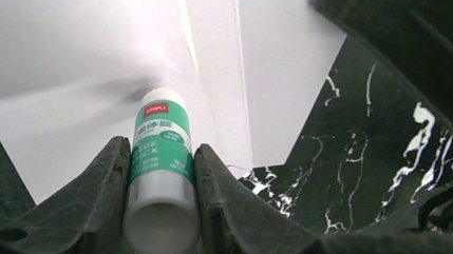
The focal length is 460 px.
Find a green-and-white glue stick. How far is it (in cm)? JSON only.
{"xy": [159, 226], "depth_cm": 11.2}
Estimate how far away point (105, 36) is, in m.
0.17
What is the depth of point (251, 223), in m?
0.08
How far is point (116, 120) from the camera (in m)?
0.20
